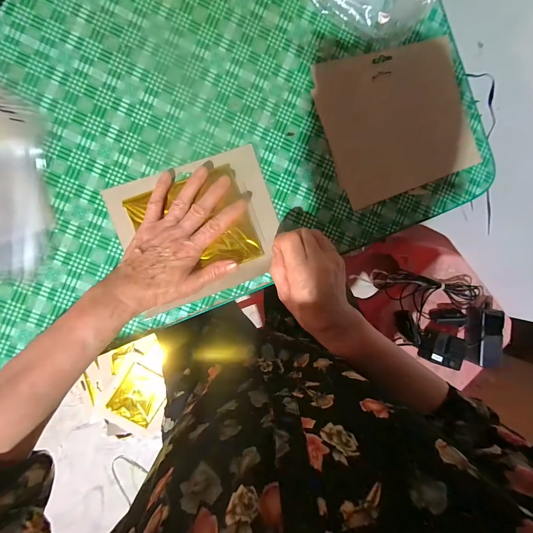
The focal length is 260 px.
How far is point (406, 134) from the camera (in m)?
0.348
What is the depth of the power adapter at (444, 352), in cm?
58.9
